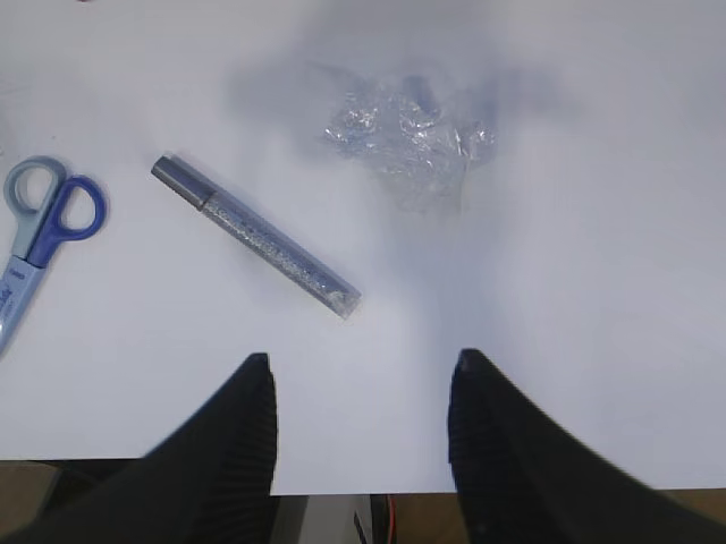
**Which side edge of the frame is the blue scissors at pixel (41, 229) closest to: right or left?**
Left

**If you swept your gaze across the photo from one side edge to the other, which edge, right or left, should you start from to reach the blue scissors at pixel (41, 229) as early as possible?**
Left

